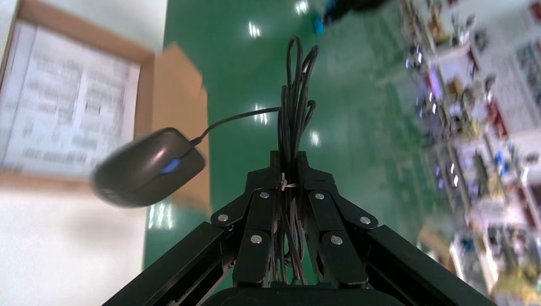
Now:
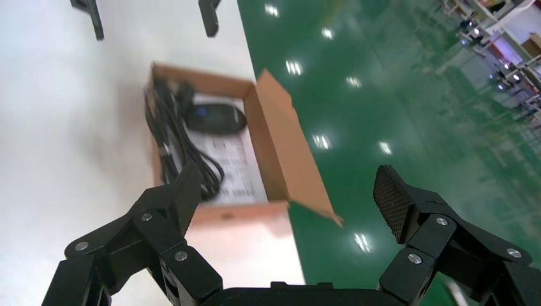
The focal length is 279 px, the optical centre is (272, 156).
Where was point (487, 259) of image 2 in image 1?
on the gripper
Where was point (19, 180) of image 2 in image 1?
out of view
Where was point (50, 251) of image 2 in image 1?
out of view
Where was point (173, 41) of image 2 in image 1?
out of view
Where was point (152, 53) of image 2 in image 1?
out of view
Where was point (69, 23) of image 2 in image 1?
out of view
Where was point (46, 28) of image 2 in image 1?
out of view
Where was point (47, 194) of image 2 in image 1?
out of view
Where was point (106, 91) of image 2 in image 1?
out of view
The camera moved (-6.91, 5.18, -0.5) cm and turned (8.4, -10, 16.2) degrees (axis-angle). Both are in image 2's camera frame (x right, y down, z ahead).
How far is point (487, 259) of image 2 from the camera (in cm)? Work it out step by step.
In image 1: it moves with the camera, so can't triangulate
Depth ~ 8.8 cm
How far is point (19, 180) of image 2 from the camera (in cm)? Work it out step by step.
In image 1: out of view, so can't triangulate
Depth ~ 30.3 cm
